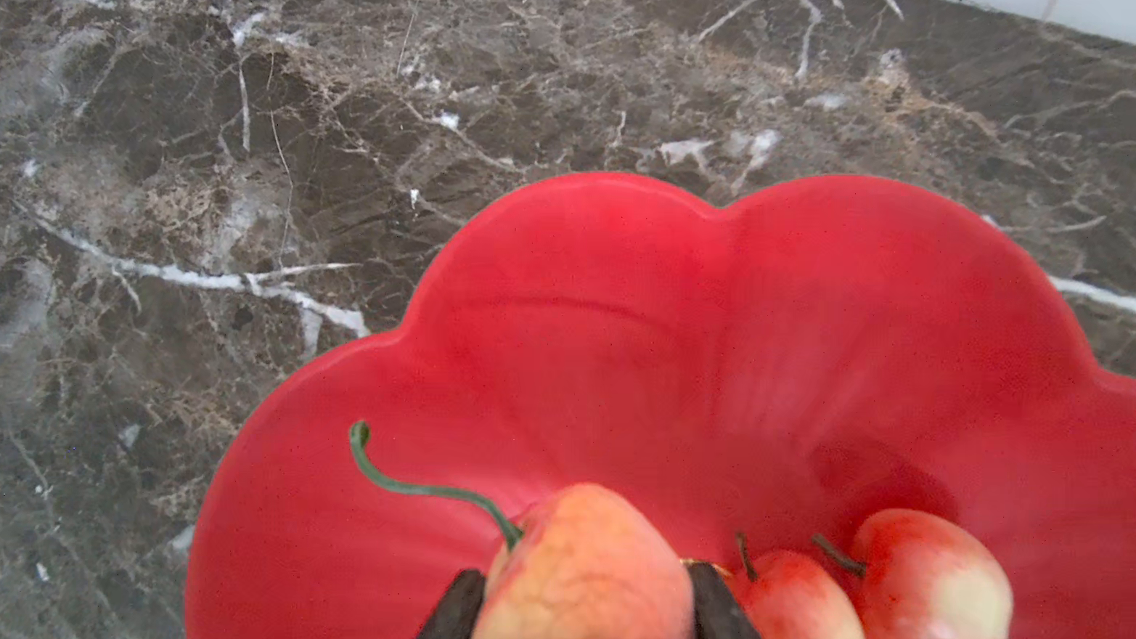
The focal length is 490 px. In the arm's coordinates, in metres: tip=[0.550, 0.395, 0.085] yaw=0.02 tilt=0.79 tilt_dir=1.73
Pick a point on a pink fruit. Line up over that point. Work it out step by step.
Pink fruit: pixel (581, 635)
Spot straight below the gripper: (588, 594)
Gap right in the picture ≈ 0.003 m
Gap up in the picture ≈ 0.000 m
Picture right, in the arm's axes = (cos(yaw), sin(yaw)) = (cos(0.02), sin(0.02)) = (1.000, 0.020)
Picture up, in the arm's axes = (-sin(yaw), cos(yaw)) = (-0.020, 1.000)
Move = gap right * picture right + gap up * picture up = 0.003 * (1.000, 0.020) + 0.000 * (-0.020, 1.000) = (0.003, 0.000) m
Goal = tip + move = (0.550, 0.395) + (0.003, 0.000) = (0.553, 0.395) m
Distance to move = sqrt(0.003^2 + 0.000^2) = 0.003 m
Already lined up (within 0.02 m)? 0.003 < 0.02, so yes
